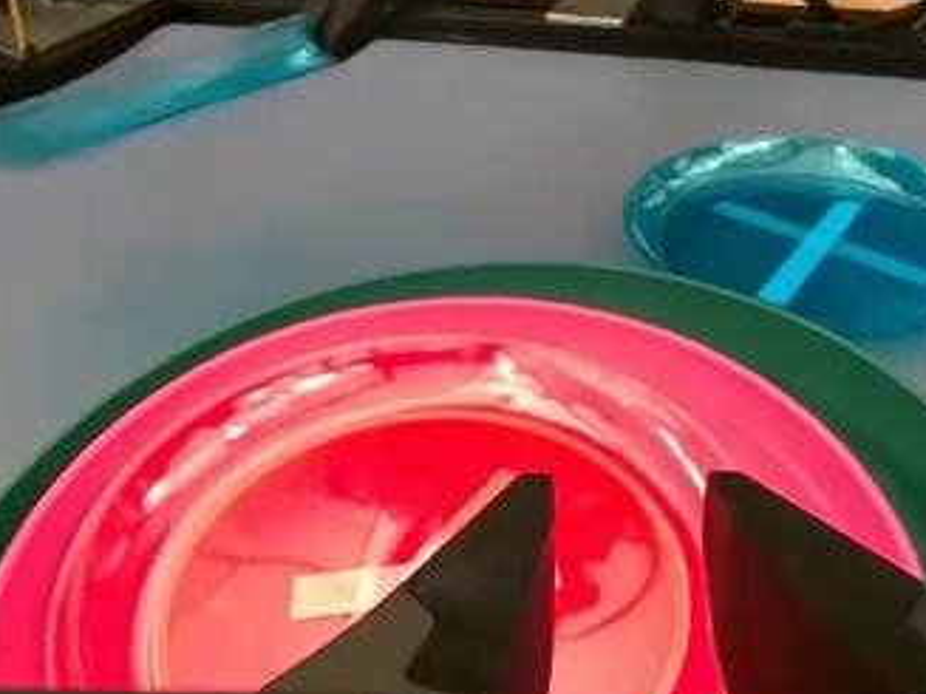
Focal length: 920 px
<question>If we only count the gripper's forward direction, how far is the pink plates near (x=392, y=497) from the fingertips?
A: 11.2 cm
B: 6.5 cm</question>
<answer>A</answer>
<question>The pink plates near (x=392, y=497) sideways from the fingers: how far?
A: 4.9 cm to the left
B: 4.9 cm to the right</question>
<answer>A</answer>
